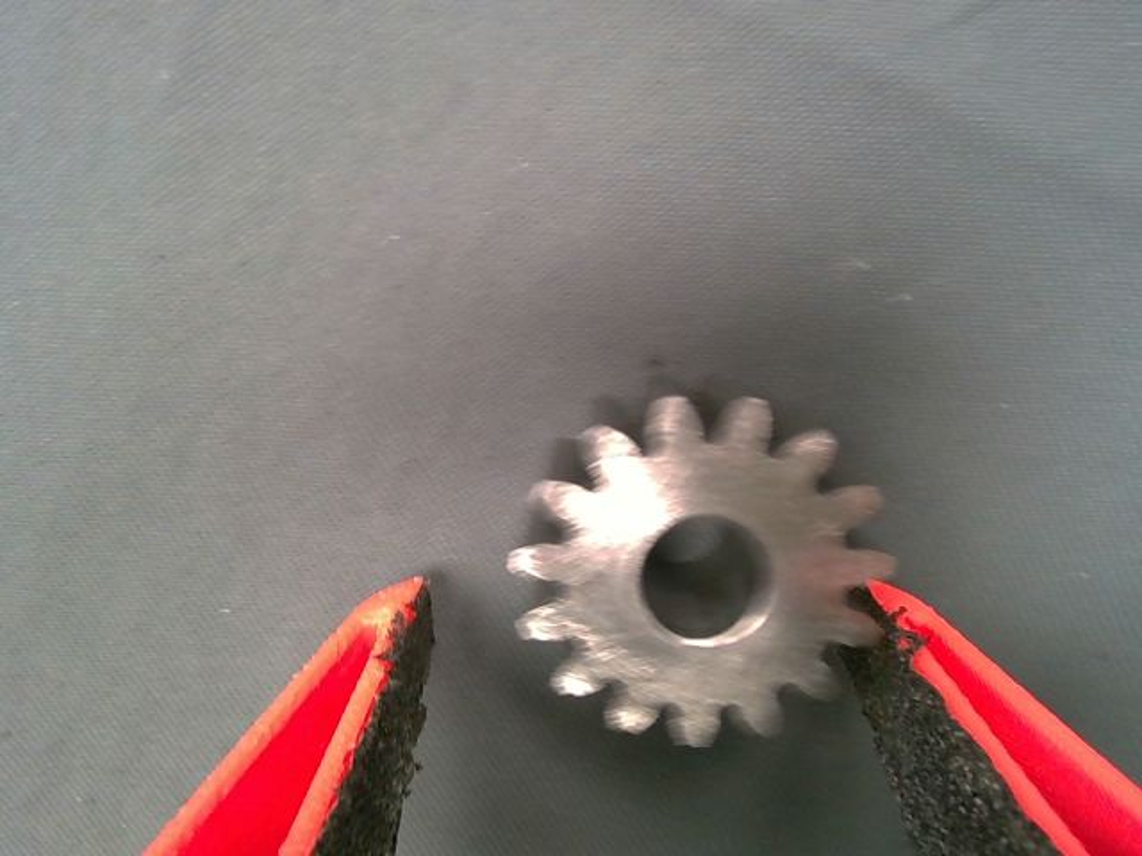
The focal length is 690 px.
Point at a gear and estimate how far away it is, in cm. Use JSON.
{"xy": [687, 477], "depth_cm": 7.7}
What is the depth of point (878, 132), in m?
0.093
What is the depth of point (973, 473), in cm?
10.1
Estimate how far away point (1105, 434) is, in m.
0.100
